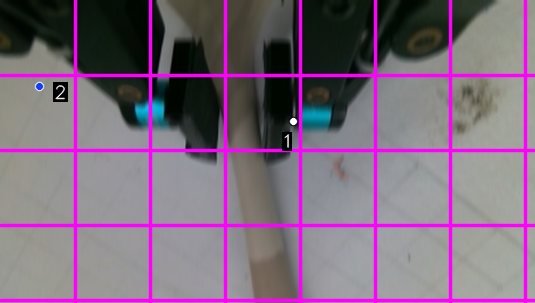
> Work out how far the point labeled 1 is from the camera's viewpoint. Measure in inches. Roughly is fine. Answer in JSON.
{"value_in": 3}
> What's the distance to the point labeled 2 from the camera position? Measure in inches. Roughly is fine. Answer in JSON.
{"value_in": 4}
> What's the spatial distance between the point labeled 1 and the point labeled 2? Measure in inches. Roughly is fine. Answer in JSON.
{"value_in": 4}
